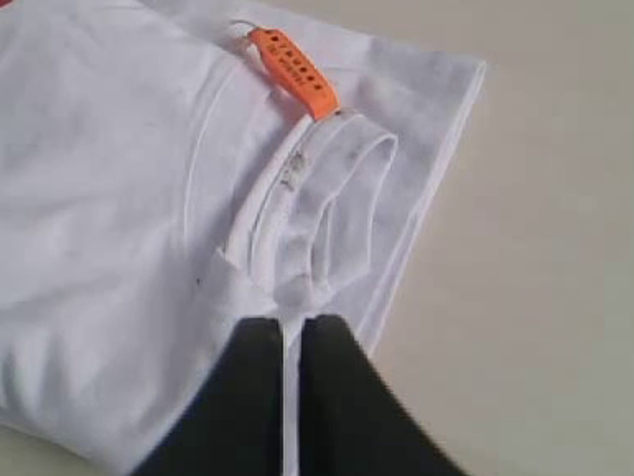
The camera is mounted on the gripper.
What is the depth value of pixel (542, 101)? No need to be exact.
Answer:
Approximately 369 millimetres.
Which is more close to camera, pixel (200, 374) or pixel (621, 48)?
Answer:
Pixel (200, 374) is closer to the camera.
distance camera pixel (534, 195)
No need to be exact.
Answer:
Depth: 350 millimetres.
